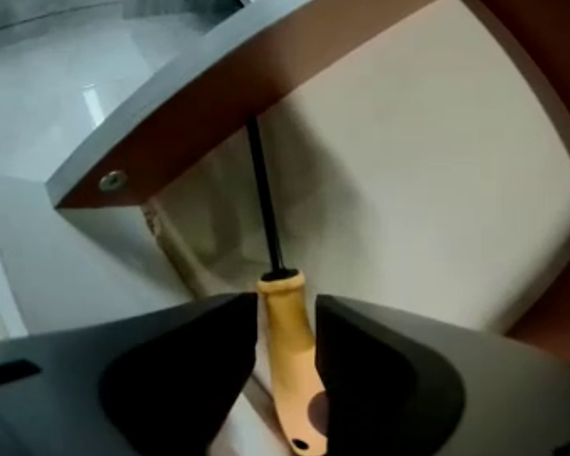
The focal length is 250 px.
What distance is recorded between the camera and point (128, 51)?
0.477 metres

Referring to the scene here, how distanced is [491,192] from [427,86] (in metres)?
0.063

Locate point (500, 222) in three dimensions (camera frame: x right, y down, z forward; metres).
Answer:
(0.109, 0.002, 0.106)

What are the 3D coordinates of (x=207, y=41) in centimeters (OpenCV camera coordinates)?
(-2.5, -5.7, 6.3)

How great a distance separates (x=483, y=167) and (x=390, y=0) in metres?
0.092

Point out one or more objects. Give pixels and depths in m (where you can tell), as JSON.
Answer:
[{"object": "screwdriver", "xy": [288, 369]}, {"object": "open drawer", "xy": [463, 138], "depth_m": 0.105}]

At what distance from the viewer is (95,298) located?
81 millimetres

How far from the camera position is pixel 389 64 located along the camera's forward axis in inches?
4.17

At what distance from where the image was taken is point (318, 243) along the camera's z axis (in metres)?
0.122

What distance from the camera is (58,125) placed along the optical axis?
0.394 metres

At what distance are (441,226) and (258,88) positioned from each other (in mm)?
106

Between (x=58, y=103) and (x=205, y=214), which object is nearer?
(x=205, y=214)

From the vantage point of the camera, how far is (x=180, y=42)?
540 millimetres

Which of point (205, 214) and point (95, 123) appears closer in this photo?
point (205, 214)

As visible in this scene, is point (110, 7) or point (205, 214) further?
point (110, 7)

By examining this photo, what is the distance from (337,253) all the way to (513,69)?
144mm

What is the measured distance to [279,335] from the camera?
4.40 inches

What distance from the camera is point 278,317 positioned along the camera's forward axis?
110 mm
